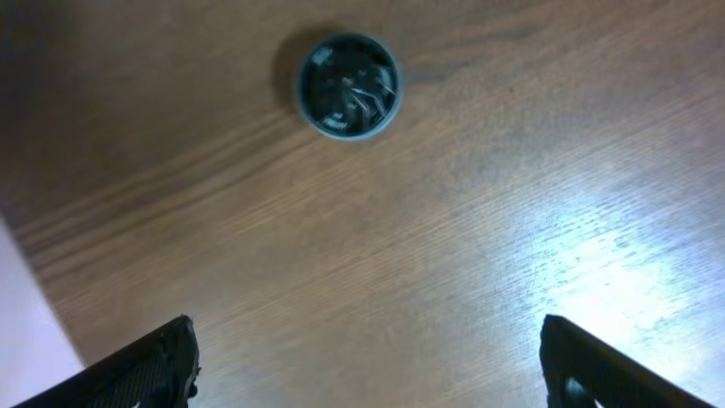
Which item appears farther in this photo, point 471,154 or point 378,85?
point 471,154

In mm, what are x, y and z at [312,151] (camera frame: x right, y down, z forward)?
(-27, -29, 208)

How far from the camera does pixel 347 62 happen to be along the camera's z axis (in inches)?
6.98

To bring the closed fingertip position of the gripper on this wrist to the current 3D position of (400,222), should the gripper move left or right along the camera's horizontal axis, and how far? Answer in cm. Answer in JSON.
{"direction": "right", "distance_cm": 2.4}

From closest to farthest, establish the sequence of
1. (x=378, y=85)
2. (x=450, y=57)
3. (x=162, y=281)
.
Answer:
1. (x=378, y=85)
2. (x=450, y=57)
3. (x=162, y=281)

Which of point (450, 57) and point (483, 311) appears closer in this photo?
point (450, 57)

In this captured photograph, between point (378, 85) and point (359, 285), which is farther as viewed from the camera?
point (359, 285)

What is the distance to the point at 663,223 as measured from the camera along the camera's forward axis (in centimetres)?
21.5

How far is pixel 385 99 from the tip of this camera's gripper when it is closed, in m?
0.122

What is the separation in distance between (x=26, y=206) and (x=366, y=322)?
0.211m

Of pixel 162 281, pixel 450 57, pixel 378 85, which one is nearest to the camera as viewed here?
pixel 378 85

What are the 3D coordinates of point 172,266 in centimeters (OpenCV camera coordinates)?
(-11.1, 3.8, 21.8)

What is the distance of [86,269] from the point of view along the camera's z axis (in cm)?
21.9

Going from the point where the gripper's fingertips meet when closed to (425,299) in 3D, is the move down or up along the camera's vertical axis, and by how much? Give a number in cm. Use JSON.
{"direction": "down", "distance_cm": 2.4}

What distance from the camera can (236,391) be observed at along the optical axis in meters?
0.232

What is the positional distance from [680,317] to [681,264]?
35mm

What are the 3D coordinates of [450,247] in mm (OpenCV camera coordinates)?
(54, 27, 217)

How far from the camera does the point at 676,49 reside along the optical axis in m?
0.200

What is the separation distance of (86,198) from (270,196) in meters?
0.107

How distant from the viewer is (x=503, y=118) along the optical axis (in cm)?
20.5

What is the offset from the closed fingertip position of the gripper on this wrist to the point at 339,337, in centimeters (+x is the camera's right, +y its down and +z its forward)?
(-1.2, 4.8, 13.1)

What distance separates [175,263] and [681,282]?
30.6 centimetres

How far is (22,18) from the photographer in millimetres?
196

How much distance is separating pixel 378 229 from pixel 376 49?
97 millimetres

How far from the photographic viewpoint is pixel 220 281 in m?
0.220

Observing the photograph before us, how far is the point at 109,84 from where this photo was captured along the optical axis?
20.1 centimetres

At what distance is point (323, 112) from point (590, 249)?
0.576ft
